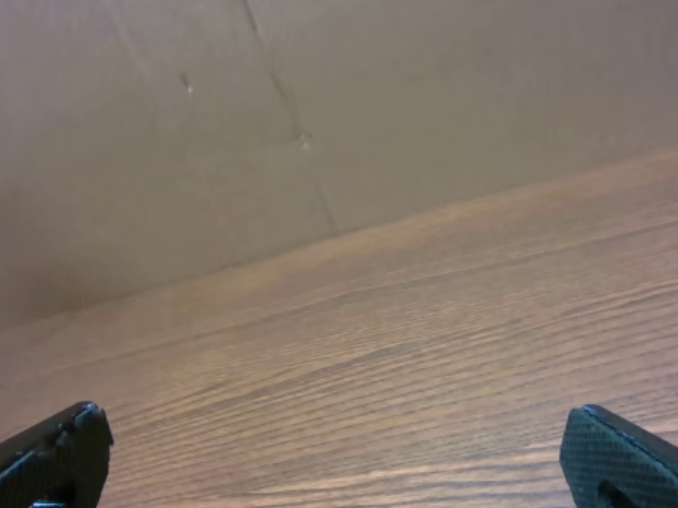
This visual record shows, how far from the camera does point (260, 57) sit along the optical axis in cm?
54.3

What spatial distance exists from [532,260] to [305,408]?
24.4 cm

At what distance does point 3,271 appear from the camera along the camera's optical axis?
713 mm

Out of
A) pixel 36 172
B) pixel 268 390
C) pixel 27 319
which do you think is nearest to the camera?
pixel 268 390

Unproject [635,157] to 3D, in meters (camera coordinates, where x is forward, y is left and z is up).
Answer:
(0.558, -0.341, 0.112)

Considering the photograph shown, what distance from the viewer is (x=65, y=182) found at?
2.074 feet

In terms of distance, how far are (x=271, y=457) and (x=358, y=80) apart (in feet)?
1.324

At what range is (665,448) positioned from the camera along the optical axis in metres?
0.072

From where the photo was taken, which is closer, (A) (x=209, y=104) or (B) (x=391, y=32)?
(B) (x=391, y=32)

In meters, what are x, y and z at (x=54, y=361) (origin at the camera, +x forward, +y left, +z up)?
(0.602, 0.354, -0.134)

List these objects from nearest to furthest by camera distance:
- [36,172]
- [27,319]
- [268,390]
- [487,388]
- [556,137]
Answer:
[487,388], [268,390], [556,137], [36,172], [27,319]

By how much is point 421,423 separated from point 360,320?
14.4 centimetres

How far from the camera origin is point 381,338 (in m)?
0.423

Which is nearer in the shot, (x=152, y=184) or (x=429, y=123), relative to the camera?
(x=429, y=123)

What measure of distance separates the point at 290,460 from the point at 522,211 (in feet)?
1.190

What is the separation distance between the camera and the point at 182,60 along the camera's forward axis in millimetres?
548

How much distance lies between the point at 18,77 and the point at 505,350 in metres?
0.609

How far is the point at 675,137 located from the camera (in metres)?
0.560

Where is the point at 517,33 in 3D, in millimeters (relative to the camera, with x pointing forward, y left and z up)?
(516, -191, 235)

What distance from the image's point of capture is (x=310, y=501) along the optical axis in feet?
0.996

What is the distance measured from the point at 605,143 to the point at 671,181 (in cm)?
10.0

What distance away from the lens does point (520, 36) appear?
0.518 m

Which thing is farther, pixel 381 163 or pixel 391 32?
pixel 381 163
